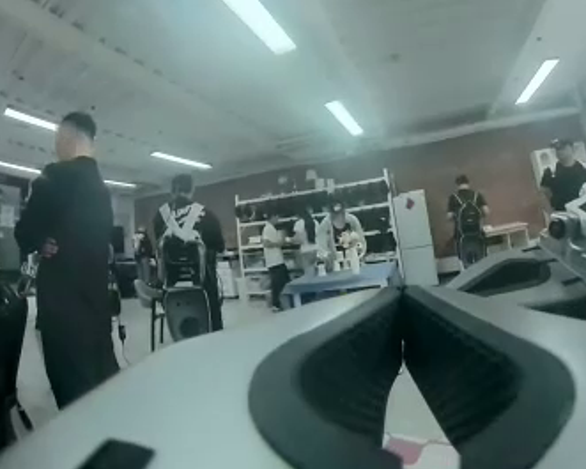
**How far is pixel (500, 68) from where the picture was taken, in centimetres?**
About 223.1 cm

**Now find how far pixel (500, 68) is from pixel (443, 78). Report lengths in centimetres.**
About 80.9 cm

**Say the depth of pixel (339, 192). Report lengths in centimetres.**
About 454.7 cm

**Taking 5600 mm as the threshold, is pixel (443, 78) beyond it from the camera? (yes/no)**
No

